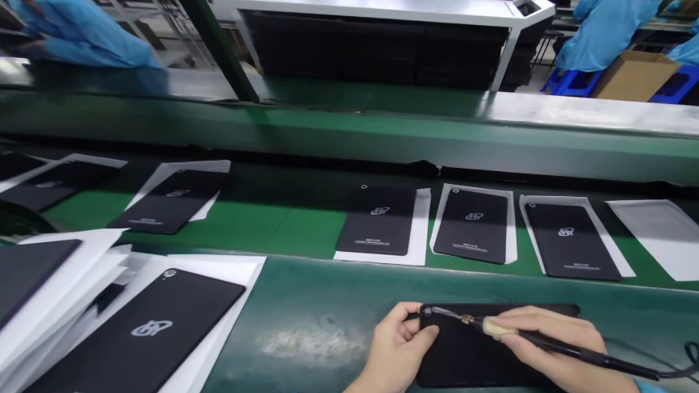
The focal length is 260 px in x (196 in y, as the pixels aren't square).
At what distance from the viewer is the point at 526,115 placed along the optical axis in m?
0.77

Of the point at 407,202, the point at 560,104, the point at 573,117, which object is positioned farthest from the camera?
the point at 560,104

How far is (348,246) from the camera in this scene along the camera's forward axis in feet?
1.49

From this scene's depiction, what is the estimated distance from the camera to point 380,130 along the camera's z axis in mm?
741

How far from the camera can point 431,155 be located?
0.62 metres

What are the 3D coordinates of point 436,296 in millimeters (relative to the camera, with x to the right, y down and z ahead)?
(129, 198, 351)

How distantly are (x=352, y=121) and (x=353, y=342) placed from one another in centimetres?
72.5

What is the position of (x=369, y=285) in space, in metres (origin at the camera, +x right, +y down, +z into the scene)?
(0.031, 0.181, 0.385)

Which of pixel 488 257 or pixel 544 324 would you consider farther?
pixel 488 257

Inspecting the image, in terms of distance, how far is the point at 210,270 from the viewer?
446 millimetres

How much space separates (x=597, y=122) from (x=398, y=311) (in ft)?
3.15

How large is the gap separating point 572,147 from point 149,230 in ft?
3.14

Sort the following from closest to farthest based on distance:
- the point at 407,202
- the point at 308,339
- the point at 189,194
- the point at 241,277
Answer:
the point at 308,339, the point at 241,277, the point at 407,202, the point at 189,194

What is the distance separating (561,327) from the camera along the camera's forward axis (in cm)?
18.2

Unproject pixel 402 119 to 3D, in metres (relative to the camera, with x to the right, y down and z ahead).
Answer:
(0.164, -0.306, 0.796)

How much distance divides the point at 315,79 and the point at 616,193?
1145 millimetres

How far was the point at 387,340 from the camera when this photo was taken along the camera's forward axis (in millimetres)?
270

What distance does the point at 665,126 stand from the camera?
2.069 ft

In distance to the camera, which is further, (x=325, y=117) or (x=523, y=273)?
(x=325, y=117)

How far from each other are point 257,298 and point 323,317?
108 millimetres

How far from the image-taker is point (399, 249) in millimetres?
431

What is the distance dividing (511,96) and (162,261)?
4.085 feet

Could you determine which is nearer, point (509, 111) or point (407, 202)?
point (407, 202)
